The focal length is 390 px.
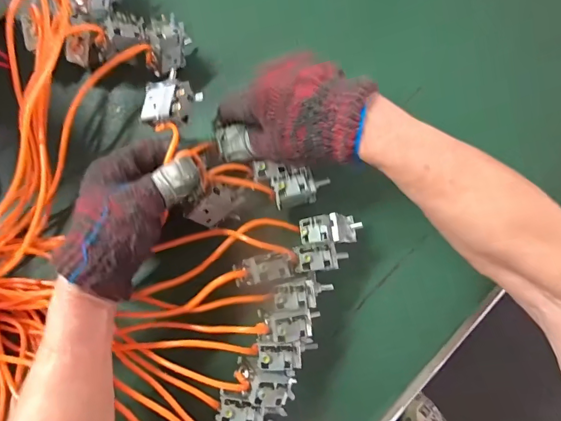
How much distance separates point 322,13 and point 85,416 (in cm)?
49.2

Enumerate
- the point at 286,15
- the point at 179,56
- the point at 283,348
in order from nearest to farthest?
the point at 283,348
the point at 179,56
the point at 286,15

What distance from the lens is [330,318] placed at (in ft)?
1.28

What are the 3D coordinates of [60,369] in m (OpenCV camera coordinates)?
(-0.153, 0.110, 0.268)

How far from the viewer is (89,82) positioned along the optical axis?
37.3 centimetres

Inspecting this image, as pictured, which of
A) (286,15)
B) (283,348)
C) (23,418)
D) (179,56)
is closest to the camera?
(23,418)

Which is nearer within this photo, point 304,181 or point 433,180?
point 433,180

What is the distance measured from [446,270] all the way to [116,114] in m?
0.41

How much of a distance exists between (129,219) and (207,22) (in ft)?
1.02

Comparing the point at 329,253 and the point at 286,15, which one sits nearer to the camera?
the point at 329,253

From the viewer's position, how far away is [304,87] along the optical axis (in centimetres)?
31.8

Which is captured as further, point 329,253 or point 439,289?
point 439,289

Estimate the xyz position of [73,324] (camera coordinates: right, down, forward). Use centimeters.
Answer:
(-15.0, 8.2, 28.1)

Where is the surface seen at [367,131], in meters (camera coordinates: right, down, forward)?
(0.070, -0.063, 0.314)

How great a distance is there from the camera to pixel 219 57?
0.48 m

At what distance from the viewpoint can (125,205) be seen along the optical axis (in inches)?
11.54

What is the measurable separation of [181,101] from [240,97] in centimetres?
5.5

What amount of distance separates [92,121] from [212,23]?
0.628ft

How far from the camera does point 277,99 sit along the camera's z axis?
31.5cm

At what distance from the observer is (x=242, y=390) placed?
333 mm

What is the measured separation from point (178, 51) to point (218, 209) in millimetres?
187

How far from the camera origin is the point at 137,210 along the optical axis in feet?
0.96

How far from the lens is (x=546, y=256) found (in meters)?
0.27
